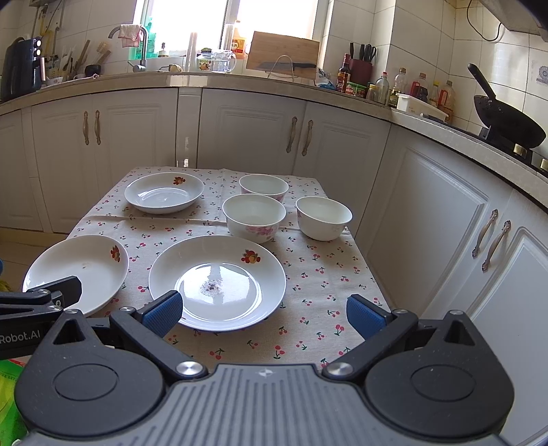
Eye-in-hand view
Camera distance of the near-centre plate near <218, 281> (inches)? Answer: 13.9 inches
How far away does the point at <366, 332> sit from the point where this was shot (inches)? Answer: 4.2 inches
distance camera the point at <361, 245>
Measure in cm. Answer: 115.6 centimeters
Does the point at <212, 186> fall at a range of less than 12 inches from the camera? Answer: No
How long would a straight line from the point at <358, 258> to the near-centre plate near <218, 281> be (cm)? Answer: 26.1 centimeters
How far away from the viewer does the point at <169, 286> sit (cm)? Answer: 32.5 centimeters
